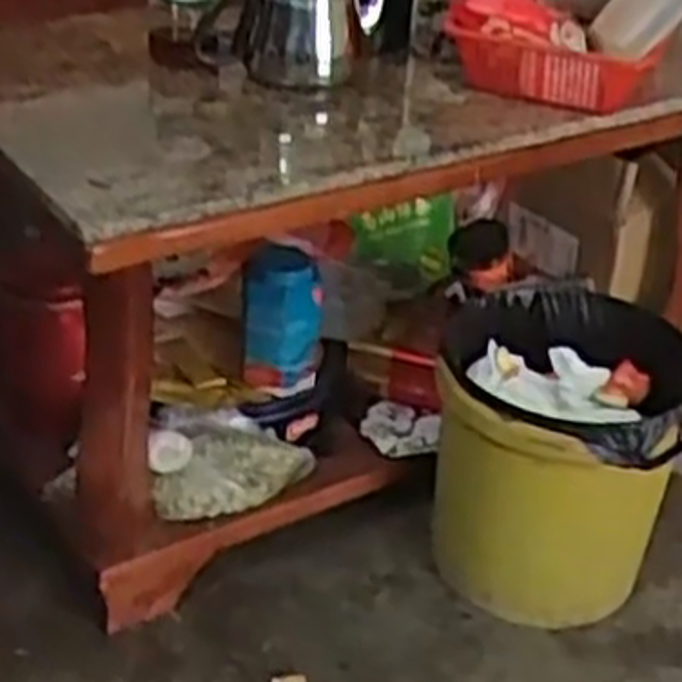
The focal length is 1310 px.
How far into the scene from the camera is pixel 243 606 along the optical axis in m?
1.345

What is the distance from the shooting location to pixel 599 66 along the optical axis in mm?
1309

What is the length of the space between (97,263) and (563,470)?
464 mm

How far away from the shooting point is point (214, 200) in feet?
4.039

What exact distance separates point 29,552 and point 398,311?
511mm

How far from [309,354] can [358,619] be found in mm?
289

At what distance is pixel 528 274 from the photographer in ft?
5.685

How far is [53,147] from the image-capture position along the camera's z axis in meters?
1.226

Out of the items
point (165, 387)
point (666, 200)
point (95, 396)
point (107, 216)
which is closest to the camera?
point (107, 216)

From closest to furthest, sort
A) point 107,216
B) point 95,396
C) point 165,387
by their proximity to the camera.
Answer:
point 107,216, point 95,396, point 165,387

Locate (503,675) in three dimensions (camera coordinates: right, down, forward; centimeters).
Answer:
(16.2, 33.4, 128.5)

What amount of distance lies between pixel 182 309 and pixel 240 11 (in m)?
0.332

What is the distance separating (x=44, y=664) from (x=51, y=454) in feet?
0.939

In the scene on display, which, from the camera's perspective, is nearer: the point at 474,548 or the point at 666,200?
the point at 474,548

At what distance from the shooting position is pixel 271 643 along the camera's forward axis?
133.2cm

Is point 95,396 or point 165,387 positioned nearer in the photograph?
point 95,396

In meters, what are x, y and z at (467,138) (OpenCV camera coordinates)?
(0.123, -0.197, 1.287)

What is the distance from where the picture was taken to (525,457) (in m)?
1.218

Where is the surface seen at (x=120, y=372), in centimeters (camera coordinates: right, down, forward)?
(-21.4, 3.1, 127.9)

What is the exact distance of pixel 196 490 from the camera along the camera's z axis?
133.2 cm

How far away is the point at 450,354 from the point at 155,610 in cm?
40.4

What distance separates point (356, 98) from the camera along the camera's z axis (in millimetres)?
1364
